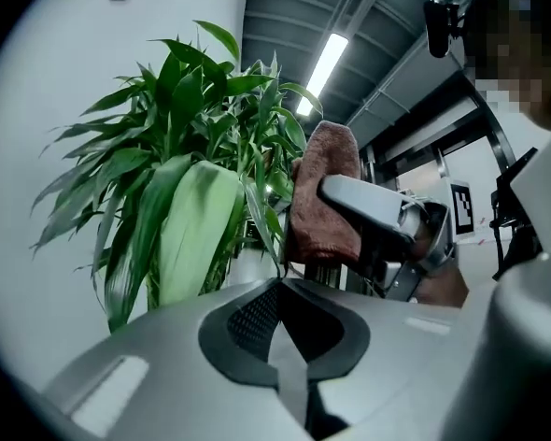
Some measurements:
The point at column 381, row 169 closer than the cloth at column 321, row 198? No.
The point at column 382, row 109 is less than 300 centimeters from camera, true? Yes.
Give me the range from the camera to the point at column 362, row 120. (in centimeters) 153.8 centimeters.
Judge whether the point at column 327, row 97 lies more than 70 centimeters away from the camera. Yes.
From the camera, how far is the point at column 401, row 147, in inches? 65.3 inches.
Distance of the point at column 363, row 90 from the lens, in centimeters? 126.8 centimeters.
